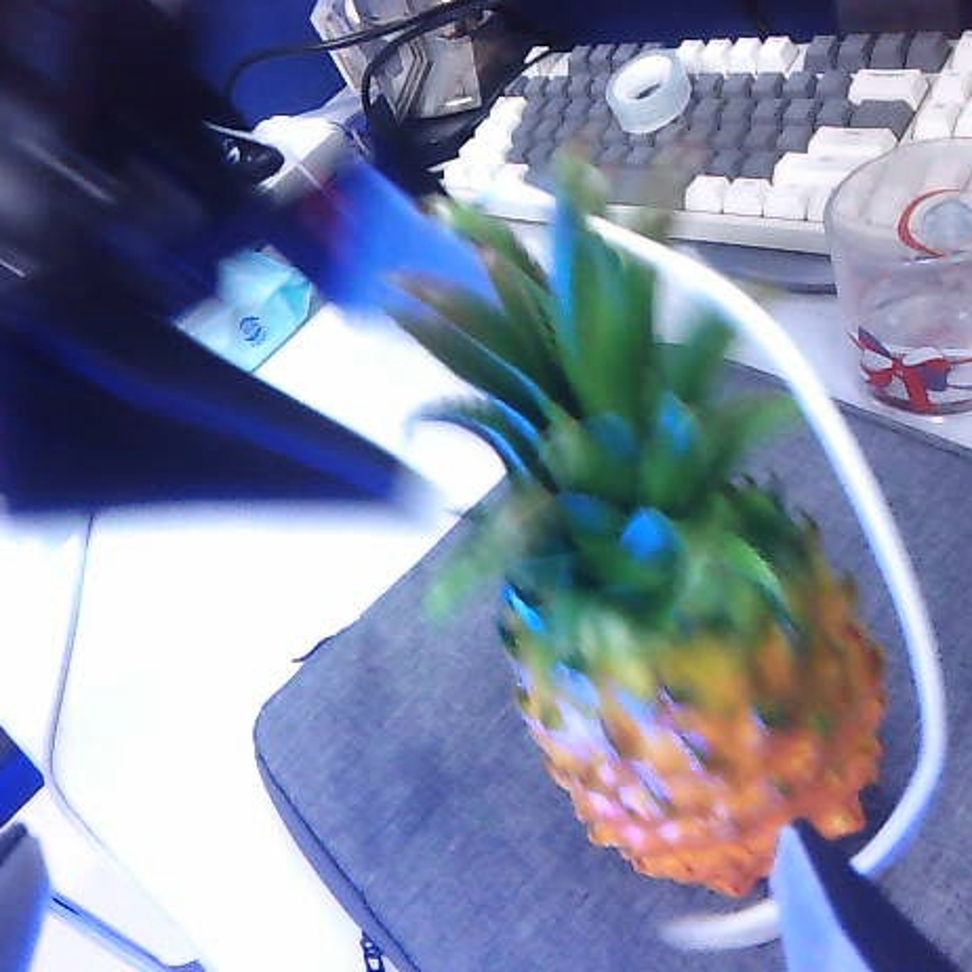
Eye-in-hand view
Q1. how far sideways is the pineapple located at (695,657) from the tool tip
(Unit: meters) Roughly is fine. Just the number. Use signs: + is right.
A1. +0.05

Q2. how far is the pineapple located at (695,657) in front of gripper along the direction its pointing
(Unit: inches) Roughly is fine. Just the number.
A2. 4

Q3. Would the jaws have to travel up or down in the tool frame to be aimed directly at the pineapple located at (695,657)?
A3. down

